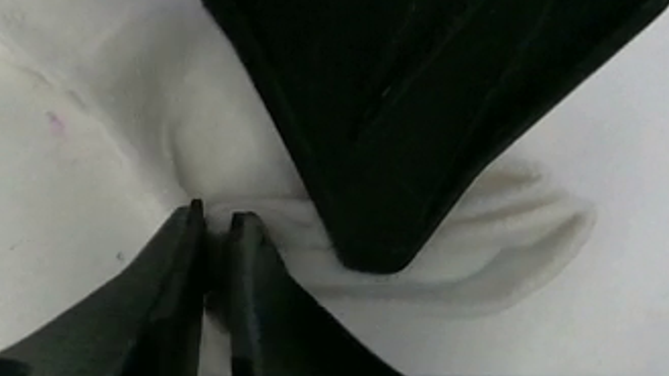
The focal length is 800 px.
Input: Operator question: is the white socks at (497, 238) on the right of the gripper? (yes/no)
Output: yes
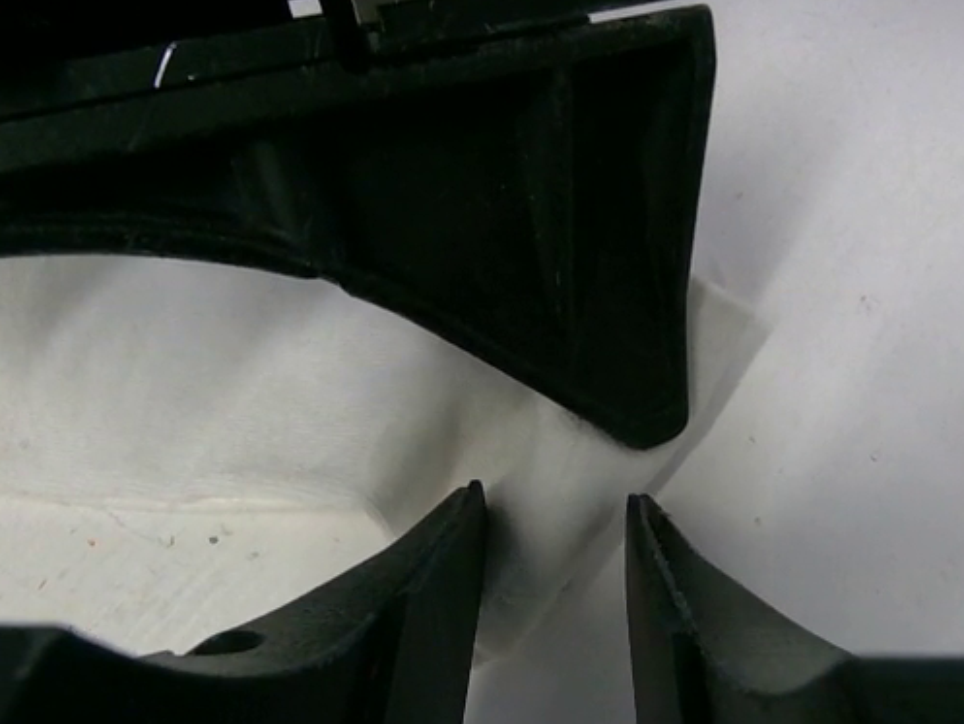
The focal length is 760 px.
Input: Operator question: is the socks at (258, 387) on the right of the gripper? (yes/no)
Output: no
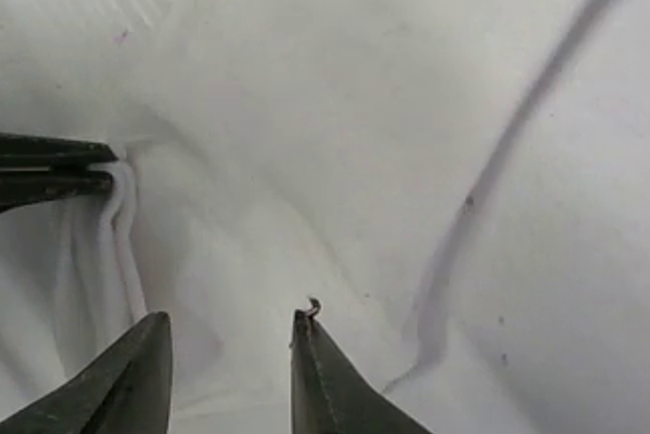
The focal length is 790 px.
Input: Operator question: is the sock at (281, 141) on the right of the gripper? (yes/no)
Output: yes
